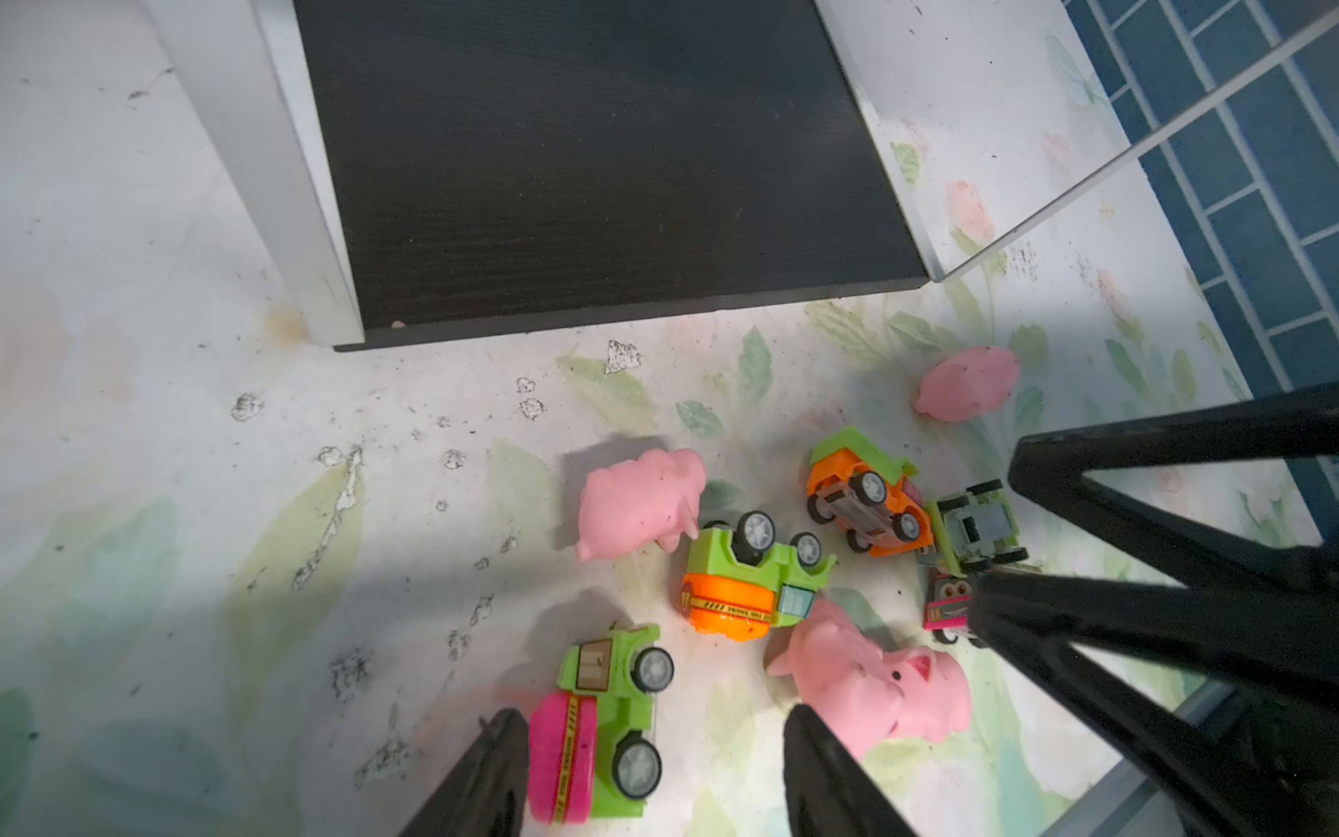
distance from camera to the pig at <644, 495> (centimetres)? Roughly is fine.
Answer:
Its depth is about 14 centimetres.
